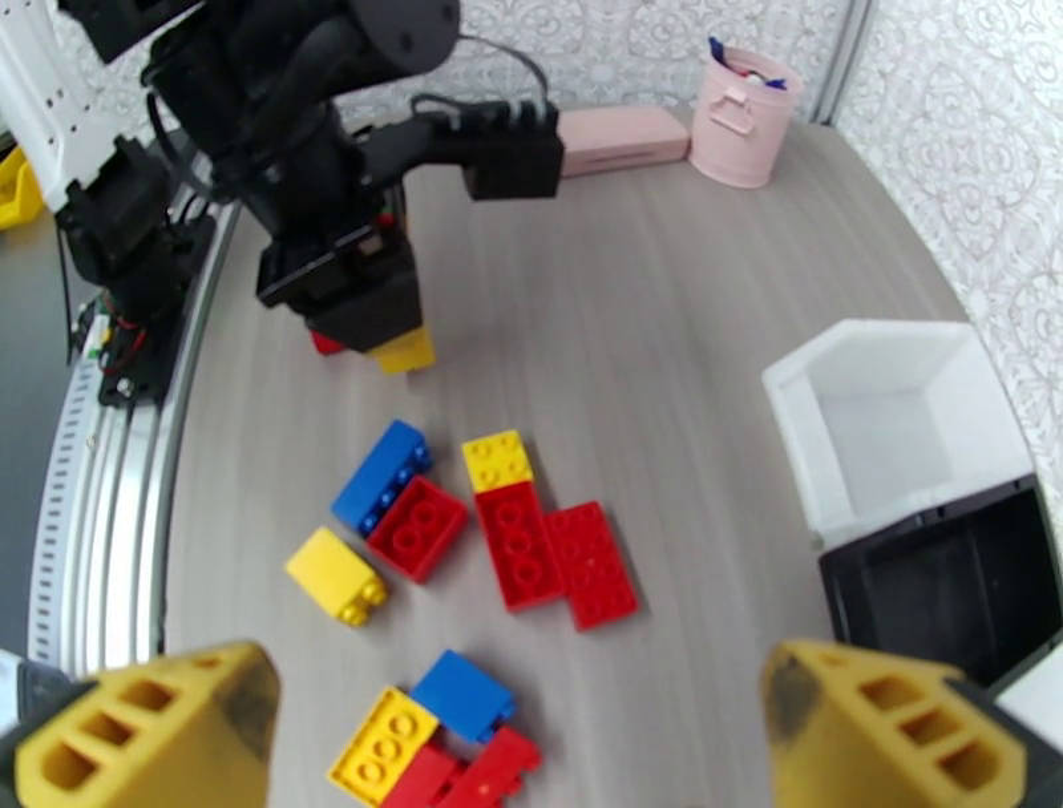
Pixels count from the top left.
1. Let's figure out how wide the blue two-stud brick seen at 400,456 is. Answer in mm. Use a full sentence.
In reality, the blue two-stud brick seen at 400,456 is 25 mm wide.
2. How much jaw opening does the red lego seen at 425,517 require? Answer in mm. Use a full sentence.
The physical width of the red lego seen at 425,517 comes out to 36 mm.
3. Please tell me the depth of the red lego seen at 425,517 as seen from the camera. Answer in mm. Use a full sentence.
From the lens, the red lego seen at 425,517 is about 291 mm away.
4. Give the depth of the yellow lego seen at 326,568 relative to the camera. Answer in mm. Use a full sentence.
The z-distance from the camera to the yellow lego seen at 326,568 is 258 mm.
